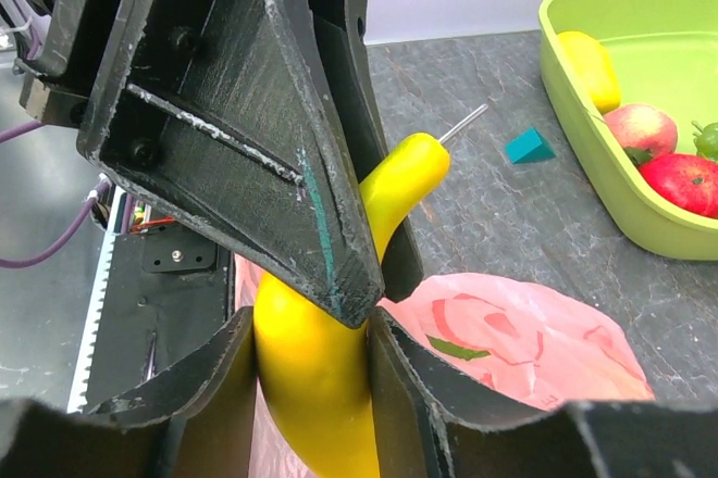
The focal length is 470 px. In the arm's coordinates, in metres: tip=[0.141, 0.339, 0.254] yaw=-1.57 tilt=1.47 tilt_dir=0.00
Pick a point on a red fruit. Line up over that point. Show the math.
Red fruit: at (688, 178)
Spot straight below the gripper: (315, 316)
Error right in the picture ≈ 0.290 m
Error up in the picture ≈ 0.192 m
Picture right, in the arm's axes = (cos(yaw), sin(yaw)) = (cos(-1.57), sin(-1.57)) = (0.001, -1.000)
Picture up, in the arm's axes = (-sin(yaw), cos(yaw)) = (1.000, 0.001)
Move = error right × picture right + error up × picture up = 0.290 × (0.001, -1.000) + 0.192 × (1.000, 0.001) = (0.192, -0.290) m
Target = tip + move = (0.141, 0.339) + (0.192, -0.290) = (0.333, 0.049) m
Distance to move = √(0.192² + (-0.290)²) = 0.348 m
Lined up to begin with (within 0.02 m)? 0.348 ≥ 0.02, so no
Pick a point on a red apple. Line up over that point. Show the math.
Red apple: at (642, 127)
Spot straight below the gripper: (315, 316)
Error right in the picture ≈ 0.280 m
Error up in the picture ≈ 0.256 m
Picture right, in the arm's axes = (cos(yaw), sin(yaw)) = (cos(-1.57), sin(-1.57)) = (0.001, -1.000)
Picture up, in the arm's axes = (-sin(yaw), cos(yaw)) = (1.000, 0.001)
Move = error right × picture right + error up × picture up = 0.280 × (0.001, -1.000) + 0.256 × (1.000, 0.001) = (0.256, -0.280) m
Target = tip + move = (0.141, 0.339) + (0.256, -0.280) = (0.397, 0.059) m
Distance to move = √(0.256² + (-0.280)²) = 0.379 m
Lined up to begin with (within 0.02 m)? 0.379 ≥ 0.02, so no
